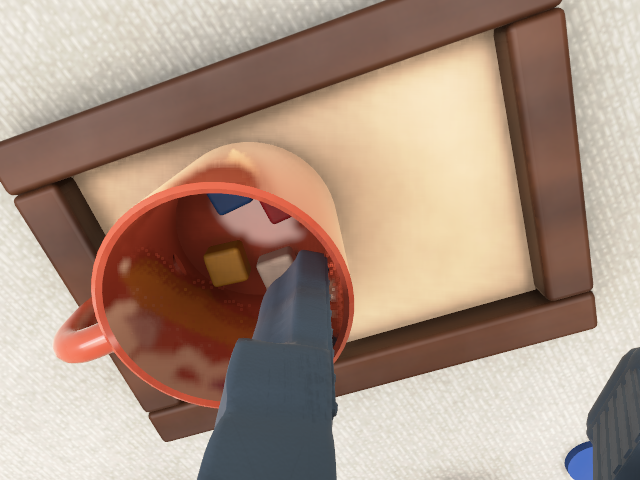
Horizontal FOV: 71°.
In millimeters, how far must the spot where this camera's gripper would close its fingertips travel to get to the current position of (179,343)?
54

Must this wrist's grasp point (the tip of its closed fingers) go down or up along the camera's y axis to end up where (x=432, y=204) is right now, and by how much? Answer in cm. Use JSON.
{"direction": "up", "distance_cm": 3.5}

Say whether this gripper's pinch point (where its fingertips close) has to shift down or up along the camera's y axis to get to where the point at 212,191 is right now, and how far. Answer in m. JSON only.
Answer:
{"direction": "up", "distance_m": 0.032}

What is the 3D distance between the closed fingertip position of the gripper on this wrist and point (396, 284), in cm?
7.0

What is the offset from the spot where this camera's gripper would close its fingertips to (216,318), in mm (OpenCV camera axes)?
(-42, 13, 32)

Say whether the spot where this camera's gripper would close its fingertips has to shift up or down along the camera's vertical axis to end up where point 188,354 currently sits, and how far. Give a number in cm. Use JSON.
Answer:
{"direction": "down", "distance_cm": 2.1}

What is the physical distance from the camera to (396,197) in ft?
0.632

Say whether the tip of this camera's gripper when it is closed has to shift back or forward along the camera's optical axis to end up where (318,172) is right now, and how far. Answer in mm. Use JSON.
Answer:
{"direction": "forward", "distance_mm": 38}

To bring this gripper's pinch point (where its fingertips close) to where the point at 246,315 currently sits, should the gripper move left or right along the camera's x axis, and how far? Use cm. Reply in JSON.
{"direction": "left", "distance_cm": 3.1}

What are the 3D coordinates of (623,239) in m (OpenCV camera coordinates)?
(0.143, 0.000, 0.210)

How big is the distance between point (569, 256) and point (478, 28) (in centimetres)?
10.1

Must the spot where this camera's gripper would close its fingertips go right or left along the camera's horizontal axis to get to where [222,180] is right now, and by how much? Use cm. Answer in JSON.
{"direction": "left", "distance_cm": 2.5}

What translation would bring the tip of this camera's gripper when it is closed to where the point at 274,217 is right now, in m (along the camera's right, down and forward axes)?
(-0.018, -0.028, 0.028)

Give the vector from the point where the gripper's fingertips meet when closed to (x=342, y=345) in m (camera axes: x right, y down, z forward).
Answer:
(0.007, 0.013, -0.015)

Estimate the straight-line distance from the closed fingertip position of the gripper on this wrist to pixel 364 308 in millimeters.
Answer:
69

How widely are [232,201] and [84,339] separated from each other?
7.0 cm

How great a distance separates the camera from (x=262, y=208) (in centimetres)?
18.8

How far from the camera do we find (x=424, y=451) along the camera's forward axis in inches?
10.29

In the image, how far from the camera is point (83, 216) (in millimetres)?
187
